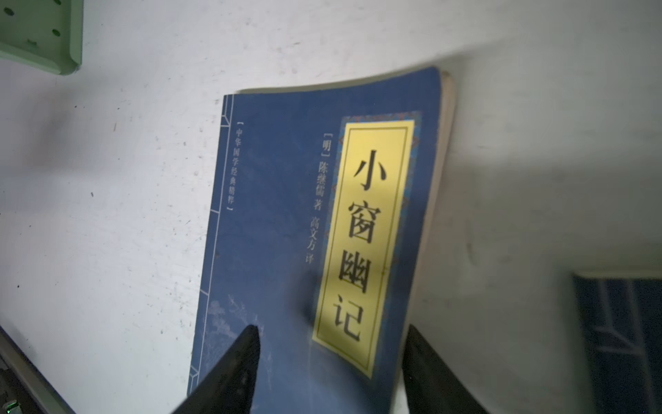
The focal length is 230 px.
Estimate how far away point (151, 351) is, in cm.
18.7
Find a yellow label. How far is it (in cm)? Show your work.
Location: (378, 143)
Opposite edges: (342, 357), (380, 122)
Apparent size = √((380 - 342)² + (357 - 122)²) = 238 px
Real size ≈ 9.6 cm
Depth = focal length × real size / apparent size = 230 × 9.6 / 238 = 9.3 cm
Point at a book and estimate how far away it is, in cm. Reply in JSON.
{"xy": [329, 161], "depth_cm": 10.5}
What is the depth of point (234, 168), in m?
0.137
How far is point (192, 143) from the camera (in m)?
0.165
